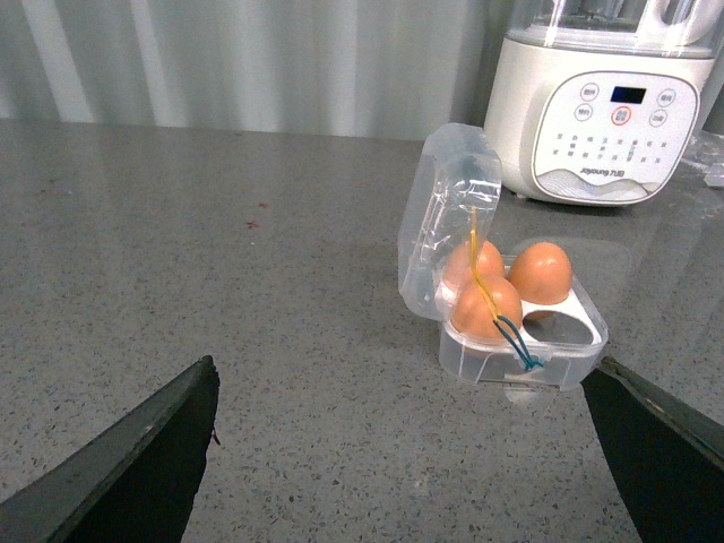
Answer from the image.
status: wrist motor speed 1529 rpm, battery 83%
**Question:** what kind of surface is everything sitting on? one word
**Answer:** Countertop

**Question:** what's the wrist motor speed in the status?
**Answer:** 1529 rpm

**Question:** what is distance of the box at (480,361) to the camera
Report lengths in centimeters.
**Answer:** Roughly 26.2 cm

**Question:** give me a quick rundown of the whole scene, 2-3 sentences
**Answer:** A clear plastic carton with its lid up holds three brown eggs and one empty slot, with a yellow and blue strand hanging over the front. Behind it on the right is a white kitchen appliance with buttons and a small dark display. The rest of the speckled grey surface is mostly clear, and two black gripper jaws are spread apart at the lower edges.

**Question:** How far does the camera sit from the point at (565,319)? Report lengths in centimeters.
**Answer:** Roughly 28.5 cm

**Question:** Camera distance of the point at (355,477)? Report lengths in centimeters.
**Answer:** Roughly 21.6 cm

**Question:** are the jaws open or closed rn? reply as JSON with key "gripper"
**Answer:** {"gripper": "open"}

